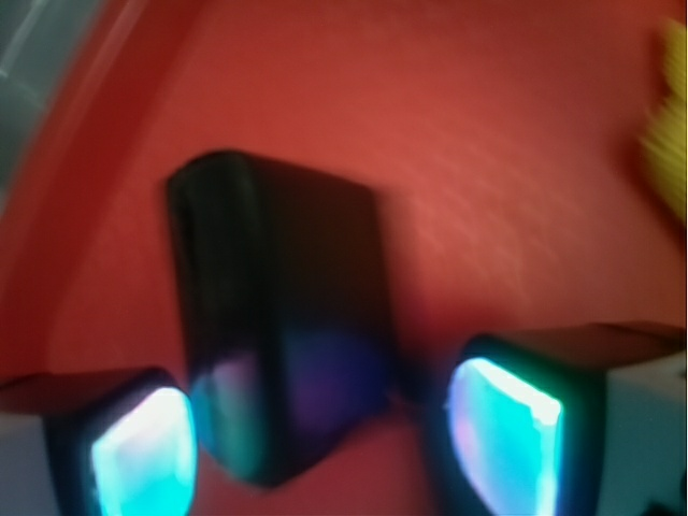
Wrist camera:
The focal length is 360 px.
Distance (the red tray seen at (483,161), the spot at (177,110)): 71 millimetres.
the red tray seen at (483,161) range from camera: 77 millimetres.
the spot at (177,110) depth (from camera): 82 millimetres.
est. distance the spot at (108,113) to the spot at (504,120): 94 millimetres.
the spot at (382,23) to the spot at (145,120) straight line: 60 millimetres.
